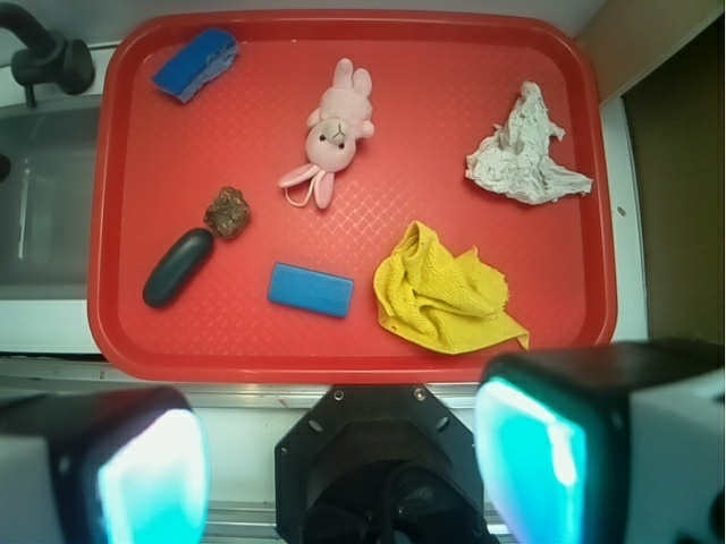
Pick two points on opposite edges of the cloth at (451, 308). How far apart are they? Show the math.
Actual span ≈ 7.7 cm
Endpoints: (432, 351), (477, 253)
Apparent span = sqrt((477 - 432)^2 + (351 - 253)^2) = 108 px
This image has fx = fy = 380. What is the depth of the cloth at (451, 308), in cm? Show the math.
Distance = focal length * actual span / apparent span = 380 * 7.7 / 108 = 27.1 cm
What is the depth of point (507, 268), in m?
0.282
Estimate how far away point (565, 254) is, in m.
0.283
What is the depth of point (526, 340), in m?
0.273
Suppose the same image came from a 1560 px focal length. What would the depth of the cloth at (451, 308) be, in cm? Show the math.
Distance = focal length * actual span / apparent span = 1560 * 7.7 / 108 = 111.2 cm
